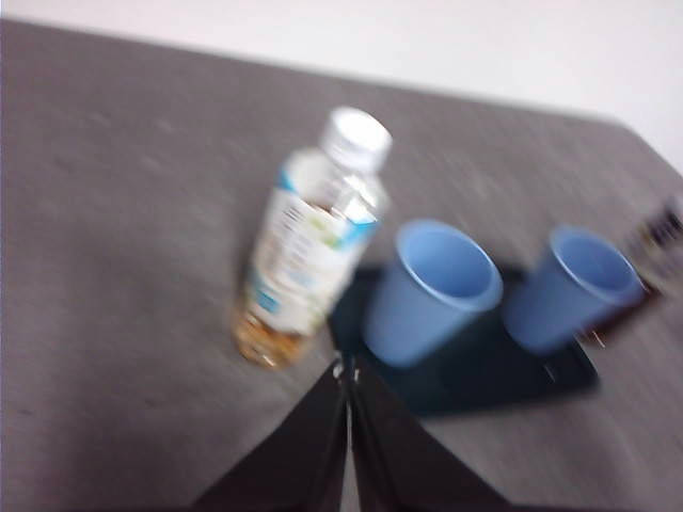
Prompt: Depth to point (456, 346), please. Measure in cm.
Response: 45.7 cm.

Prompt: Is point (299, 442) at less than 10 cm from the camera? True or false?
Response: True.

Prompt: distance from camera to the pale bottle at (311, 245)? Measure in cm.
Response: 27.8 cm.

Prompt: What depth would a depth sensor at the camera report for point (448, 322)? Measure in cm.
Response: 35.9 cm.

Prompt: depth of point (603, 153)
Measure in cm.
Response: 90.9 cm.

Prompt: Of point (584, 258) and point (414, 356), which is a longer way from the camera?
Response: Point (584, 258).

